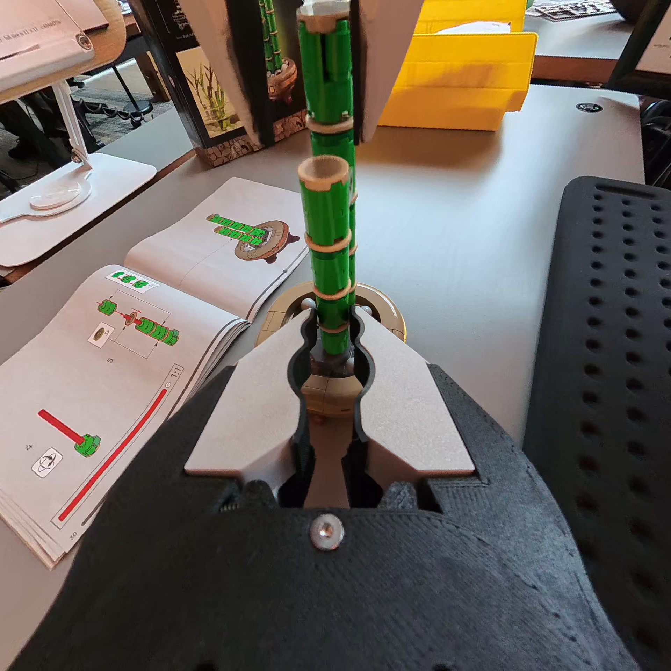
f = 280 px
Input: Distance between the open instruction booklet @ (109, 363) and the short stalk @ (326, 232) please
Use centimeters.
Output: I'd say 24.1 centimeters.
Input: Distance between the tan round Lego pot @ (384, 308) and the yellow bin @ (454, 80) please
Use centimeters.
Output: I'd say 38.8 centimeters.
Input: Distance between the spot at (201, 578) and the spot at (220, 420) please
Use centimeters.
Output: I'd say 3.6 centimeters.
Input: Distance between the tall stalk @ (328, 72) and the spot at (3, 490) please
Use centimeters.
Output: I'd say 30.6 centimeters.
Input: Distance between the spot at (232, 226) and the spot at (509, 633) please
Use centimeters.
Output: I'd say 36.7 centimeters.
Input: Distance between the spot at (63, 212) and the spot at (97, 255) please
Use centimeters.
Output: I'd say 11.7 centimeters.
